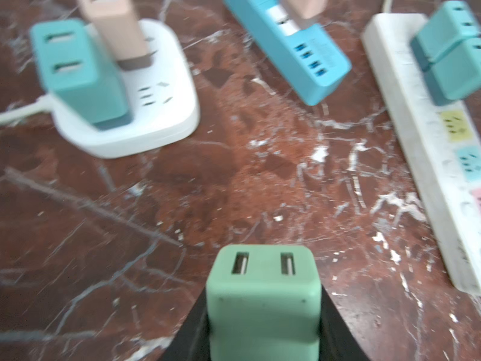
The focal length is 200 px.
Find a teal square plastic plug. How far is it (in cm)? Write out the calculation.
Position in the image: (262, 286)
Edge pixels: (206, 302), (320, 302)
Apparent size = 320 − 206 = 114 px
Actual size ≈ 3.9 cm
Depth = focal length × actual size ÷ apparent size = 200 × 3.9 ÷ 114 = 6.8 cm
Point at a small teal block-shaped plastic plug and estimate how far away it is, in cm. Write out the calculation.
Position in the image: (469, 68)
Edge pixels: (448, 53), (472, 92)
Apparent size = √((472 − 448)² + (92 − 53)²) = 46 px
Actual size ≈ 4.4 cm
Depth = focal length × actual size ÷ apparent size = 200 × 4.4 ÷ 46 = 19.1 cm
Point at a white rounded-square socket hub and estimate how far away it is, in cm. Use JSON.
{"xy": [160, 89], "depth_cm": 16.2}
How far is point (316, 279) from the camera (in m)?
0.072
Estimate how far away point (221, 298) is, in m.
0.068
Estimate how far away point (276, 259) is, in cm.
7.9
